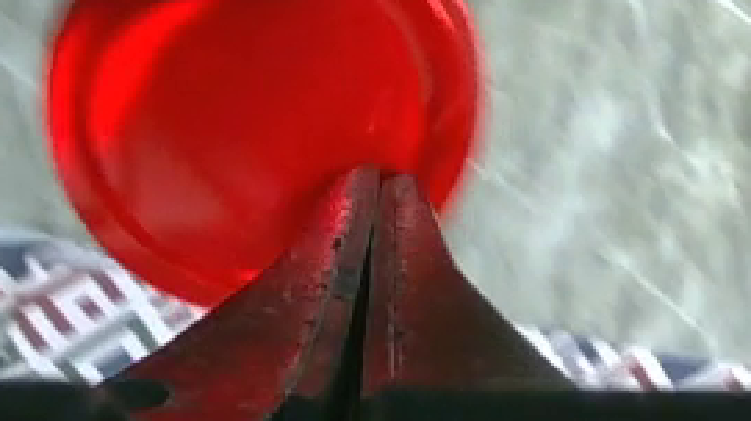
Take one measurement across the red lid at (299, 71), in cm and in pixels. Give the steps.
True span ≈ 6.3 cm
Endpoints: (59, 175), (464, 1)
Span in pixels = √((464 − 59)² + (175 − 1)²) = 441 px
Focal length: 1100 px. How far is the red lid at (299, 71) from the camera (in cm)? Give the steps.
Depth = focal length × true span / span in pixels = 1100 × 6.3 / 441 = 15.7 cm
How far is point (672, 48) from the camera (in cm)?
28.9
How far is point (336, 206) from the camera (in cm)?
13.1
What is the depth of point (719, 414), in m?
0.03
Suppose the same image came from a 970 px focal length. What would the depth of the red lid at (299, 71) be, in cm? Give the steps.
Depth = focal length × true span / span in pixels = 970 × 6.3 / 441 = 13.9 cm
